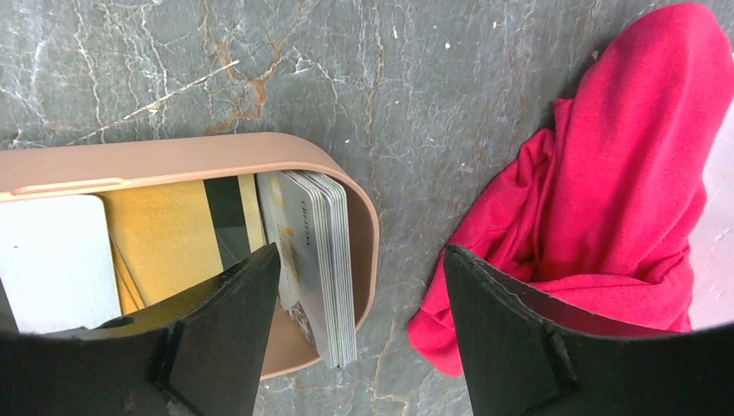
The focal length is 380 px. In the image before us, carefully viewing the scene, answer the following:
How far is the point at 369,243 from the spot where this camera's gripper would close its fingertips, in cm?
0.6

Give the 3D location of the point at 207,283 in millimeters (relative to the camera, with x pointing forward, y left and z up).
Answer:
(102, 43, -20)

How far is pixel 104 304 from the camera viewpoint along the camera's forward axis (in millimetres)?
144

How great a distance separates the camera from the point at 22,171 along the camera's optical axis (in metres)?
0.108

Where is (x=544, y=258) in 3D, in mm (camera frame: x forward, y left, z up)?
(213, -102, -28)

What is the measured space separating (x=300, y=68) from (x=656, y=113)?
0.531 ft

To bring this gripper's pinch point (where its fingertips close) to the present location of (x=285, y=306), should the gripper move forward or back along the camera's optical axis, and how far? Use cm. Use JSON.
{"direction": "forward", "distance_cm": 4.0}

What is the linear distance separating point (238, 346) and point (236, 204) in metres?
0.069

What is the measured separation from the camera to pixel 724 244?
0.880 ft

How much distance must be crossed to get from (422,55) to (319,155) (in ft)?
0.236

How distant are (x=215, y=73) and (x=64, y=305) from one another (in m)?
0.105

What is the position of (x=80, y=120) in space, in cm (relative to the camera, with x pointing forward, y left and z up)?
(13.2, 10.1, 3.2)

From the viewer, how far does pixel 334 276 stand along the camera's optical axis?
0.135 m

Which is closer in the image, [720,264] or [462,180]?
[462,180]

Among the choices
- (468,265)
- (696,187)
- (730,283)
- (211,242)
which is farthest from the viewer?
(730,283)

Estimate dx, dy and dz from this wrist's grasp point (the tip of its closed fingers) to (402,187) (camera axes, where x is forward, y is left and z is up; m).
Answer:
(0.049, -0.021, 0.028)

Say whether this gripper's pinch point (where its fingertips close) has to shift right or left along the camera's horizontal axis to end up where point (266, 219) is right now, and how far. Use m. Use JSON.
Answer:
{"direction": "left", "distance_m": 0.041}

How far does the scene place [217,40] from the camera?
13.6 cm

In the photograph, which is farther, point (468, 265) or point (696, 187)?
point (696, 187)

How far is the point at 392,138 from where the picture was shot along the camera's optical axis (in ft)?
0.598

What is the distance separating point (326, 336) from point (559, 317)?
0.098 metres

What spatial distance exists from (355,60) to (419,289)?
0.487 feet

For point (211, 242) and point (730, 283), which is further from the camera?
point (730, 283)

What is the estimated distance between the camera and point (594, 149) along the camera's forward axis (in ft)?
0.602

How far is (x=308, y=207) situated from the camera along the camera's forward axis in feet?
0.395

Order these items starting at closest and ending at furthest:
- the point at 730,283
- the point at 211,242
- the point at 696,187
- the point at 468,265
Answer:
the point at 468,265 → the point at 211,242 → the point at 696,187 → the point at 730,283

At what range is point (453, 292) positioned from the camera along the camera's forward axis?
133 millimetres
